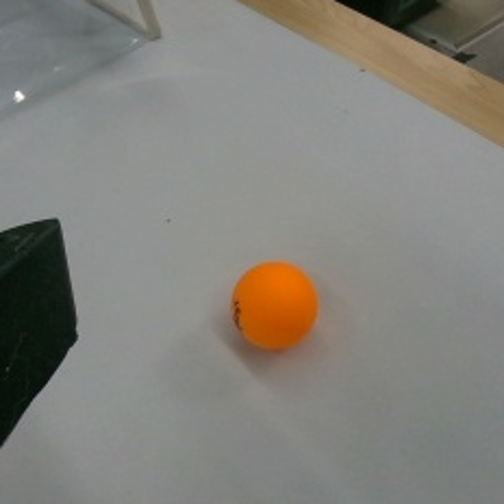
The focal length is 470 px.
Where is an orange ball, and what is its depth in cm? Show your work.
Position in the image: (276, 303)
Edge pixels: (273, 263), (273, 348)
Size in pixels = 348 - 263 = 85 px
Real size: about 3.8 cm
Depth = focal length * real size / size in pixels = 470 * 3.8 / 85 = 21.0 cm
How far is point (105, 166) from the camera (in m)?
0.298
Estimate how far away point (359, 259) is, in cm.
26.0
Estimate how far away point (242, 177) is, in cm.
29.5
